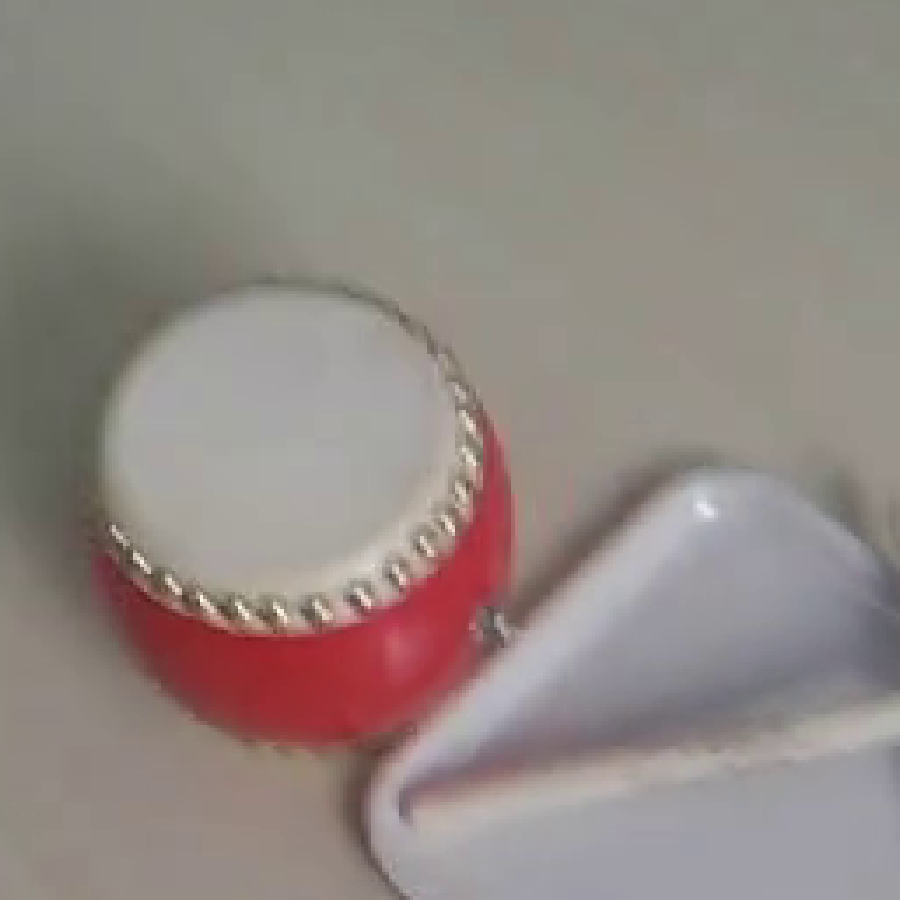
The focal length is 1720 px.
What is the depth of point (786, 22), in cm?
72.5
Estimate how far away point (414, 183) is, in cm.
71.1
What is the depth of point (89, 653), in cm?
61.9
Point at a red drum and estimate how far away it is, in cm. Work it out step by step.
Position in the image: (309, 509)
Opposite edges: (306, 288), (306, 744)
Apparent size = 744 - 288 = 456 px
Real size: about 14.8 cm
Distance from the camera = focal length * real size / apparent size = 1720 * 14.8 / 456 = 55.8 cm
